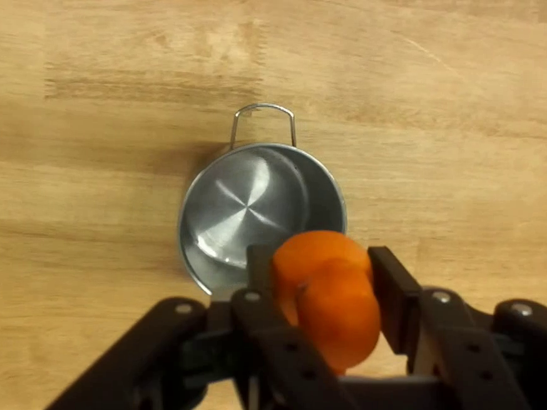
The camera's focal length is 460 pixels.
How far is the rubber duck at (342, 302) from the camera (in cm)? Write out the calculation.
Physical size ≈ 4.4 cm
Edges: (286, 241), (377, 341)
Size in pixels = √((377 − 286)² + (341 − 241)²) = 135 px
Distance = focal length × physical size / size in pixels = 460 × 4.4 / 135 = 15.0 cm
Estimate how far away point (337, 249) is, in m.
0.155
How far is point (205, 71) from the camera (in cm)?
29.1
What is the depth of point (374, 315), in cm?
14.1
